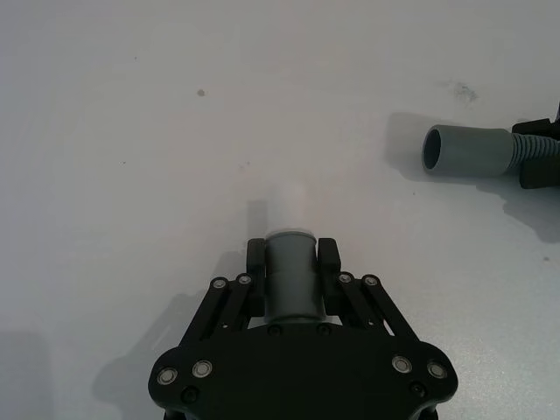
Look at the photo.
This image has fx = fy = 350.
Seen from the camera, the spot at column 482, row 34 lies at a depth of 28.9 centimeters.
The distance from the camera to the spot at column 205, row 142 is 22.4 centimeters.
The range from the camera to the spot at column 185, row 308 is 17.3 centimeters.
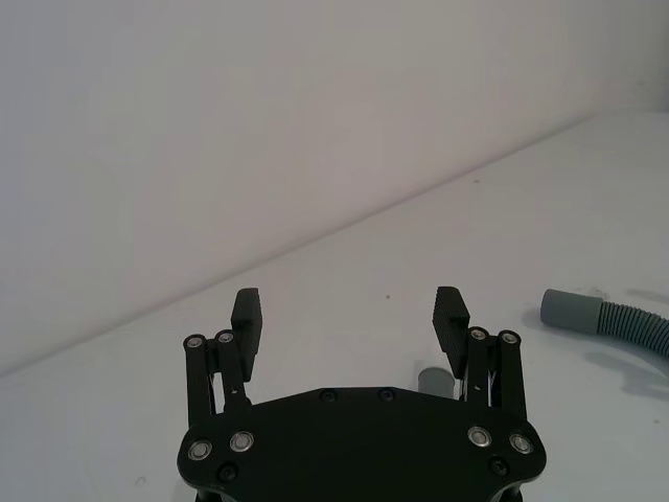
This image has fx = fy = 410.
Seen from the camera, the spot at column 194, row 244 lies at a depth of 47.4 centimeters.
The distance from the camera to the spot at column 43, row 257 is 39.2 centimeters.
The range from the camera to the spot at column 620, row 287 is 36.4 centimeters.
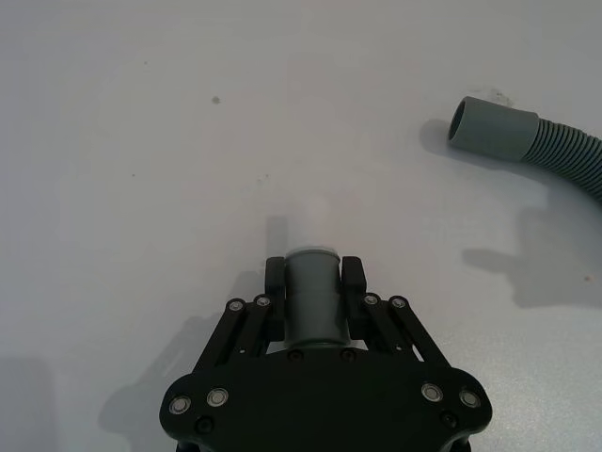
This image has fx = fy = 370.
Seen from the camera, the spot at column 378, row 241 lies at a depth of 20.3 centimeters.
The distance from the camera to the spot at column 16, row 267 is 17.9 centimeters.
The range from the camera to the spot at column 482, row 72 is 26.8 centimeters.
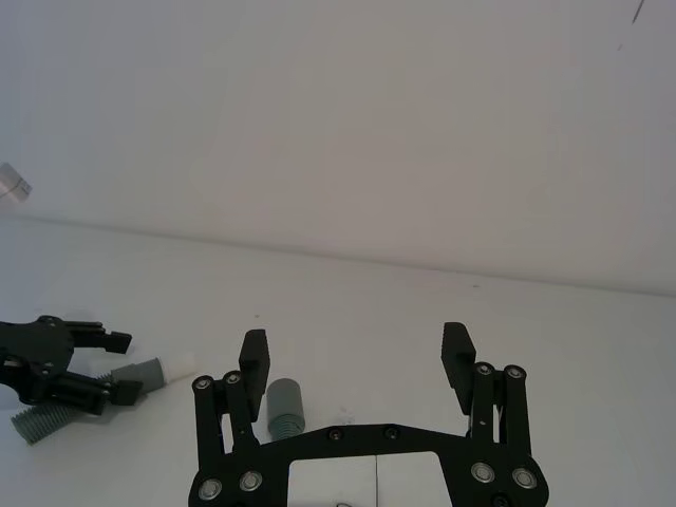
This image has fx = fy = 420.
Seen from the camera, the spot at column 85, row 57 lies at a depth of 54.4 centimeters.
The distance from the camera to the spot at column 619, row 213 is 53.8 centimeters.
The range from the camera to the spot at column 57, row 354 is 30.4 centimeters.
